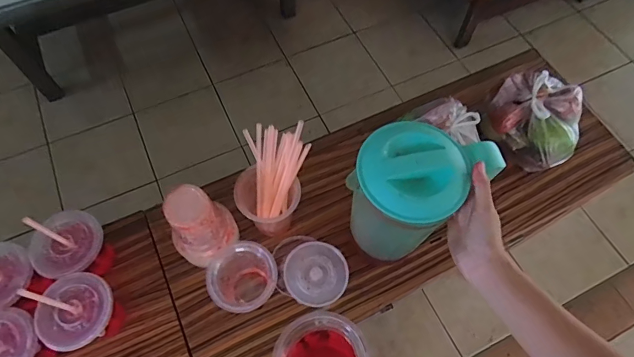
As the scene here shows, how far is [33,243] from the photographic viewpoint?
56.1 cm

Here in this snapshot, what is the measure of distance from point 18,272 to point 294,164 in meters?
0.394

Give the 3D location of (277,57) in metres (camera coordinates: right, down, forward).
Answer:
(-0.158, -0.481, 1.635)

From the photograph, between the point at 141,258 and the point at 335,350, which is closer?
the point at 335,350

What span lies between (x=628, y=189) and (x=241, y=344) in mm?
1387

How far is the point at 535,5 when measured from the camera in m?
1.700

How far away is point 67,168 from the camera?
1452 mm

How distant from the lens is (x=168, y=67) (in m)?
1.644

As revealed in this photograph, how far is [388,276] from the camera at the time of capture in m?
0.631

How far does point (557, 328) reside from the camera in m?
0.376

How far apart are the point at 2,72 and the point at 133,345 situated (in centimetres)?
146.7

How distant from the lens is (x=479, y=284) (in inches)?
16.65

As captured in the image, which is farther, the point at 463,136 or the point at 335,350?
the point at 463,136

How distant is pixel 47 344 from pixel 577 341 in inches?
22.79

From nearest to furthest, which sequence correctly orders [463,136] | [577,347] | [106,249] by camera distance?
[577,347], [463,136], [106,249]

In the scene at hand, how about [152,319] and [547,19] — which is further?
[547,19]

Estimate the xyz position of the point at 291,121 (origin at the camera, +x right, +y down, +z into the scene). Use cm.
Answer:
(-9.2, -20.6, 149.1)

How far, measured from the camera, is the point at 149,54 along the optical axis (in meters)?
1.657

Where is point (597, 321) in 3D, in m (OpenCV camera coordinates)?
(0.956, 0.487, 1.406)

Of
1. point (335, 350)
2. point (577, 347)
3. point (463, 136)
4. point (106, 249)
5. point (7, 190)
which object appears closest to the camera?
point (577, 347)

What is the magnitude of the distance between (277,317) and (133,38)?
148.6 cm

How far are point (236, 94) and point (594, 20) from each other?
1445mm

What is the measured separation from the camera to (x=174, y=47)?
167.0 cm
